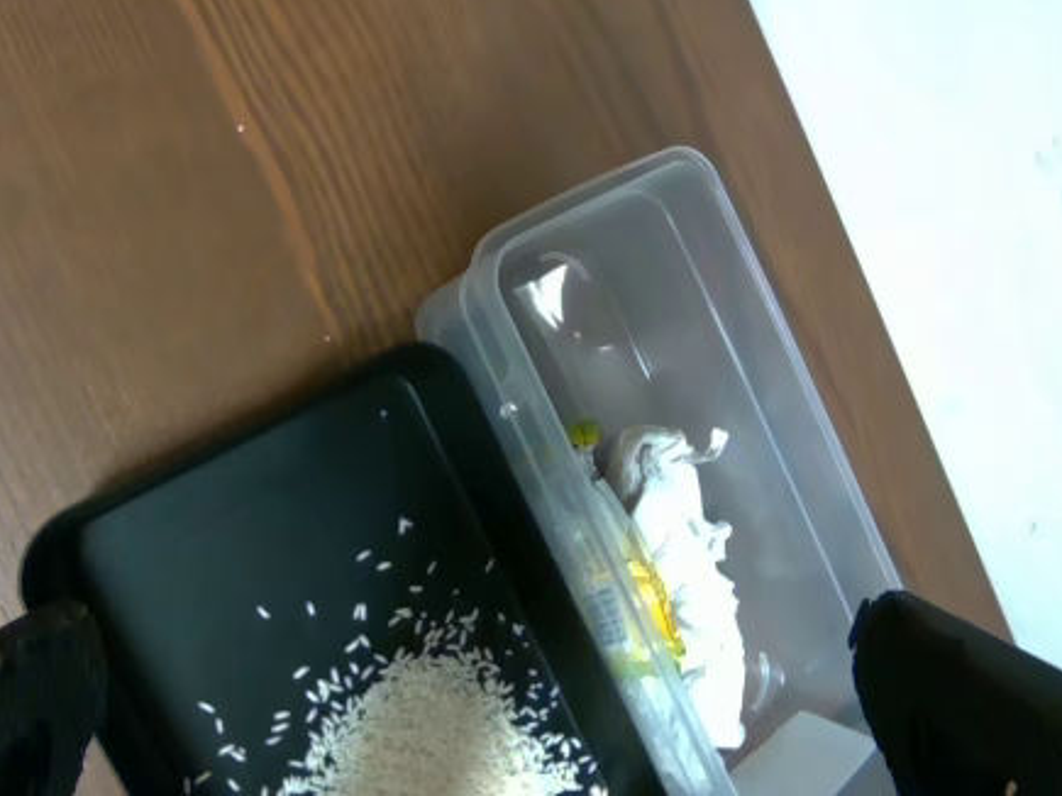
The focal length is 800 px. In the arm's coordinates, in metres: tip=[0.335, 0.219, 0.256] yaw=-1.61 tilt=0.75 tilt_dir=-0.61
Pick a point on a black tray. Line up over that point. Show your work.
Black tray: at (235, 535)
Spot straight below the gripper: (179, 524)
Gap right in the image ≈ 0.023 m
Gap up in the image ≈ -0.004 m
Image right, in the arm's axes = (cos(yaw), sin(yaw)) = (cos(-1.61), sin(-1.61)) = (-0.039, -0.999)
Image up, in the arm's axes = (-sin(yaw), cos(yaw)) = (0.999, -0.039)
Move = gap right · image right + gap up · image up = 0.023 · (-0.039, -0.999) + (-0.004) · (0.999, -0.039) = (-0.005, -0.023) m
New position = tip + move = (0.335, 0.219) + (-0.005, -0.023) = (0.330, 0.196) m
Length of the move = √((-0.005)² + (-0.023)²) = 0.024 m
Lined up already (within 0.02 m)? 0.024 ≥ 0.02, so no
